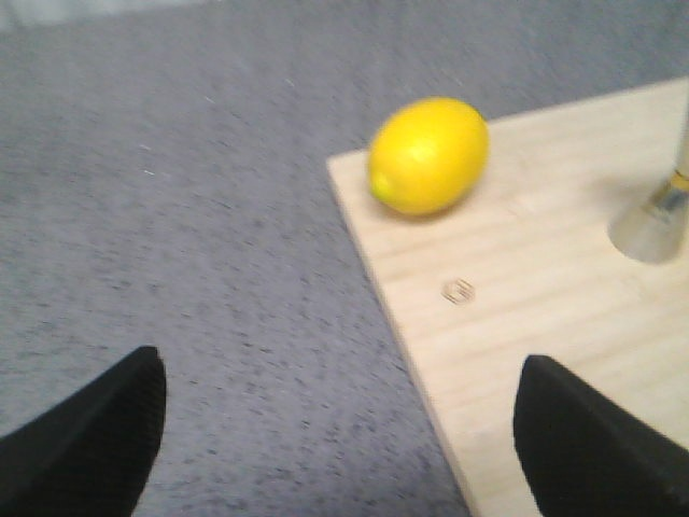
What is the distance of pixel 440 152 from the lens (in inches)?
11.58

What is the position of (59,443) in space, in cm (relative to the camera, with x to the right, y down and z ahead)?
(-4.0, 2.9, 7.6)

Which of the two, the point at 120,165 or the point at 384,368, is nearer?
the point at 384,368

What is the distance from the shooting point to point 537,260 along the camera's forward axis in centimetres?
30.9

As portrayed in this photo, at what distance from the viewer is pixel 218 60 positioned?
48.9 centimetres

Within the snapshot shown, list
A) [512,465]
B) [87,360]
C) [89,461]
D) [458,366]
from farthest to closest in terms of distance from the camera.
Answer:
[87,360] > [458,366] > [512,465] > [89,461]

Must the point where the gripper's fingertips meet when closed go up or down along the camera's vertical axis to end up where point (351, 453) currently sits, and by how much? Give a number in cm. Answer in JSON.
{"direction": "down", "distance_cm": 7.1}

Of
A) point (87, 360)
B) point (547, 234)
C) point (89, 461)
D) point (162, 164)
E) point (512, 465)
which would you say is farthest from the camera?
point (162, 164)

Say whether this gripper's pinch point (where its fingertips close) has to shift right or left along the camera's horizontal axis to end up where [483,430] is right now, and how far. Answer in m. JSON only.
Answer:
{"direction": "right", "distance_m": 0.064}

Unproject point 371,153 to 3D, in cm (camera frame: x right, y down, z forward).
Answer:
(1.6, -4.9, 31.0)

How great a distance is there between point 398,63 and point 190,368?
1.079ft

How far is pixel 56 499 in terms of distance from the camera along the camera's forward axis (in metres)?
0.07

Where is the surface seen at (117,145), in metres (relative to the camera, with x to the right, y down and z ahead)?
(-0.175, -0.070, 0.411)

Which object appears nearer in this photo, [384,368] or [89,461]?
[89,461]

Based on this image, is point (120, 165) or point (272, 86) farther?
point (272, 86)

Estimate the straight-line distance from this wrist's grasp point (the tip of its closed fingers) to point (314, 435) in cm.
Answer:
16.0

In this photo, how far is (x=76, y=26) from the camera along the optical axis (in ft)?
1.76

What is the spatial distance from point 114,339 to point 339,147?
0.680ft

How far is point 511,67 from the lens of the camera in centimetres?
47.4

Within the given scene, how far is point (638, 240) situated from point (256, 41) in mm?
378

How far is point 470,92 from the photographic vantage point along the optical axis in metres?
0.45

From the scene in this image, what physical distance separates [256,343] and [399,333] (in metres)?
0.08

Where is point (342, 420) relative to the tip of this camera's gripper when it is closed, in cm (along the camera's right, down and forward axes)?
(-0.1, 5.9, 15.1)

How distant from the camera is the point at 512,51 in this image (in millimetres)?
492

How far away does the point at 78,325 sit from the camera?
12.05 inches

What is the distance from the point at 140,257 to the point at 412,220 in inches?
6.84

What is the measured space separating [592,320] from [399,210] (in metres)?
0.12
